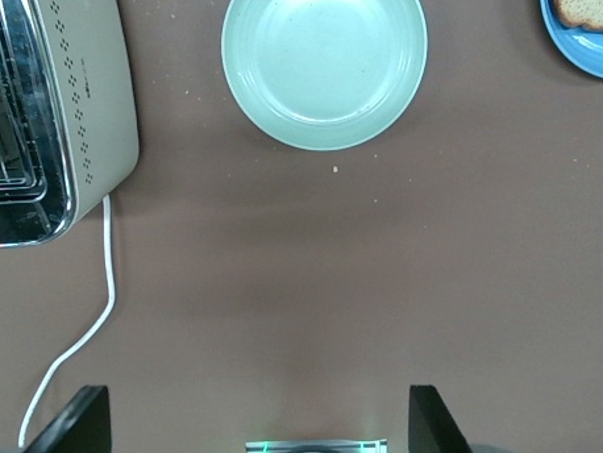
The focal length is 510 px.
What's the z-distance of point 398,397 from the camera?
27.1 inches
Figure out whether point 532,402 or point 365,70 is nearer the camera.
Point 365,70
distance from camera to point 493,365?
26.1 inches
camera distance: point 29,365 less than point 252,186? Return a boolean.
False
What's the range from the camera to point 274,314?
25.2 inches
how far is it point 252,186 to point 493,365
15.2 inches
